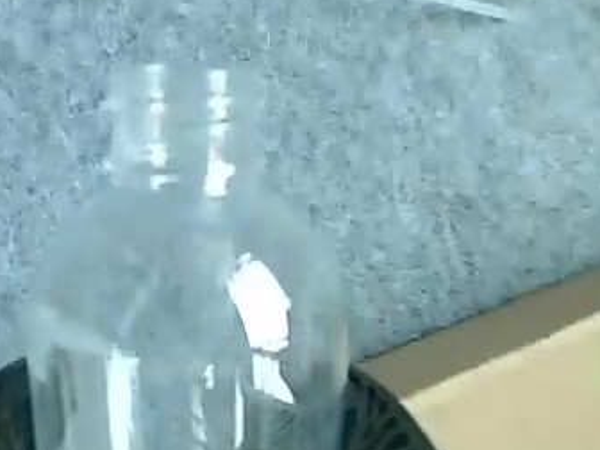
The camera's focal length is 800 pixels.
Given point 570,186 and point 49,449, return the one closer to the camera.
point 49,449
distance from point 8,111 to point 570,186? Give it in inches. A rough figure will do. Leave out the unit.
6
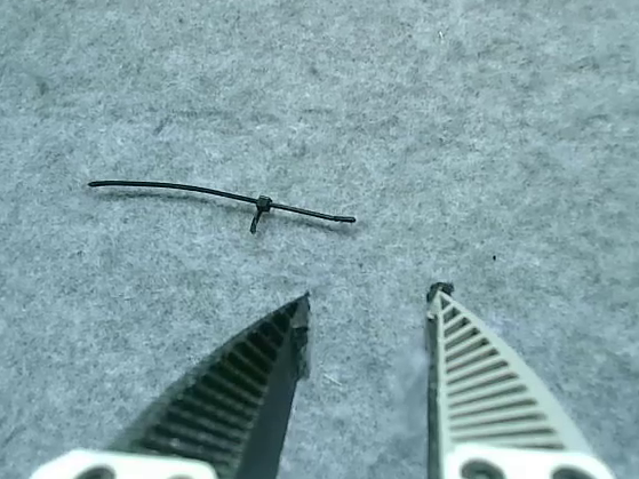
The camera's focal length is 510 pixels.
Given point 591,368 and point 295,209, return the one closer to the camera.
point 591,368
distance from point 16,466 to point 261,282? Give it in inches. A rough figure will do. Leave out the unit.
4
